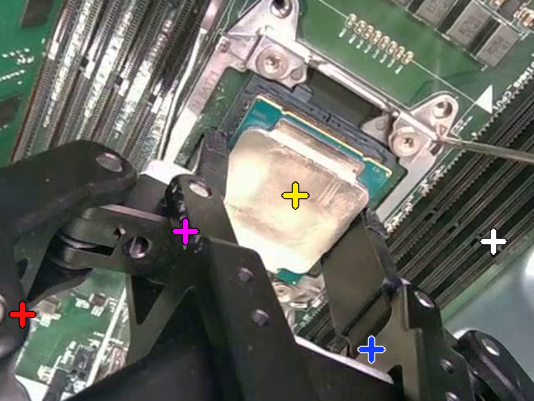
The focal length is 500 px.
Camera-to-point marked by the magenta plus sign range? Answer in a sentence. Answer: The camera sees the point marked by the magenta plus sign at a depth of 9.9 cm.
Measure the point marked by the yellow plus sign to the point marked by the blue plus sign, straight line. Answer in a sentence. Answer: A straight line from the point marked by the yellow plus sign to the point marked by the blue plus sign would be 4.9 cm long.
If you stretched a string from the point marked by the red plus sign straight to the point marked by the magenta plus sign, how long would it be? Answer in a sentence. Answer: The real-world distance between the point marked by the red plus sign and the point marked by the magenta plus sign is approximately 4.1 cm.
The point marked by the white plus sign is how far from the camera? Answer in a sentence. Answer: The camera is separated from the point marked by the white plus sign by 17.3 cm.
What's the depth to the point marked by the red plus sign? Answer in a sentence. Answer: The distance from the camera to the point marked by the red plus sign comes out to 6.2 cm.
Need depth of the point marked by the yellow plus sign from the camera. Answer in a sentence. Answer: The camera is separated from the point marked by the yellow plus sign by 14.4 cm.
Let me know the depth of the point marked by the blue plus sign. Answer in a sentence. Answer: From the lens, the point marked by the blue plus sign is about 11.4 cm away.
